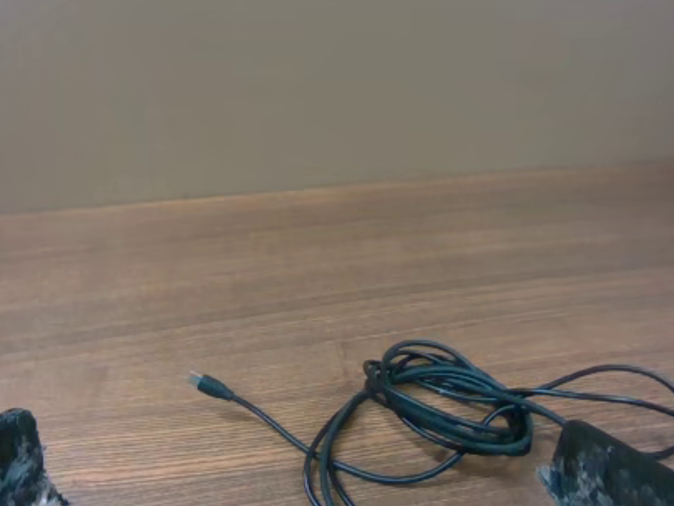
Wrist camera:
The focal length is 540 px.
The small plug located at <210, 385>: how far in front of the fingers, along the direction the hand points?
19.5 cm

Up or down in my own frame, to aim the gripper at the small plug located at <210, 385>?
down

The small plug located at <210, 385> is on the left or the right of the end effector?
left

